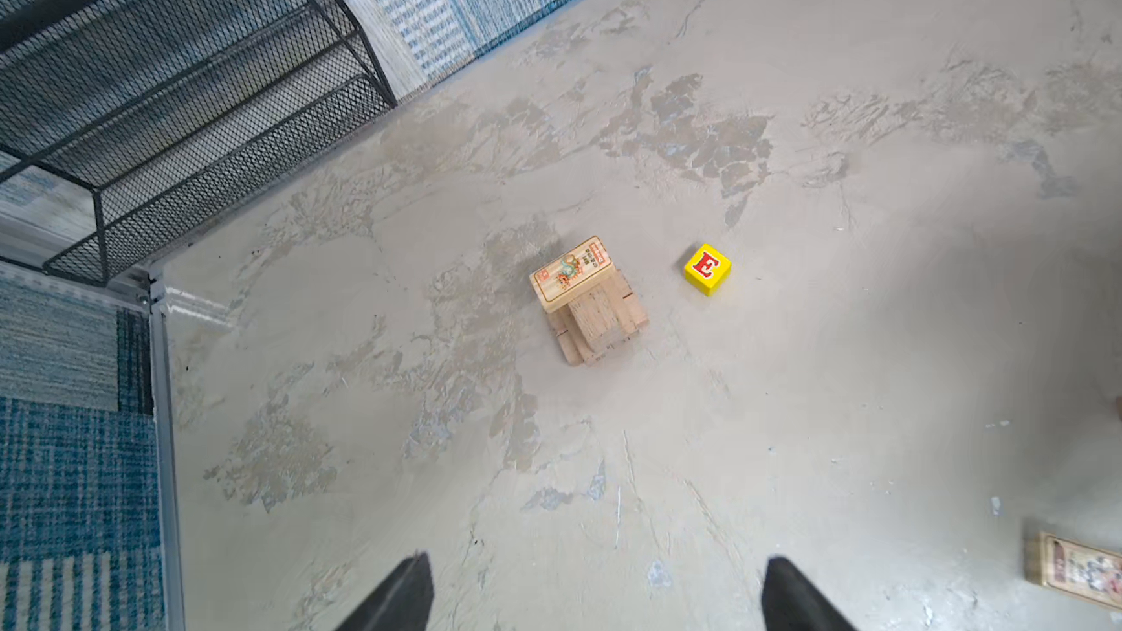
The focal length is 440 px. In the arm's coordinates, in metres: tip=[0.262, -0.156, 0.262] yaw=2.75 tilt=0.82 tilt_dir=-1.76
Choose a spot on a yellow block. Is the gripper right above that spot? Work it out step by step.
Yellow block: pixel (709, 265)
Spot straight below the gripper: (666, 478)
Error right in the image ≈ 0.046 m
Error up in the image ≈ 0.153 m
Image right, in the arm's axes = (cos(yaw), sin(yaw)) = (cos(2.75), sin(2.75)) = (-0.924, 0.382)
Image up, in the arm's axes = (-sin(yaw), cos(yaw)) = (-0.382, -0.924)
Move = error right × image right + error up × image up = 0.046 × (-0.924, 0.382) + 0.153 × (-0.382, -0.924) = (-0.101, -0.124) m
Target = tip + move = (0.262, -0.156) + (-0.101, -0.124) = (0.161, -0.280) m
Distance to move = √((-0.101)² + (-0.124)²) = 0.160 m
Lined up (within 0.02 m)? 0.160 ≥ 0.02, so no
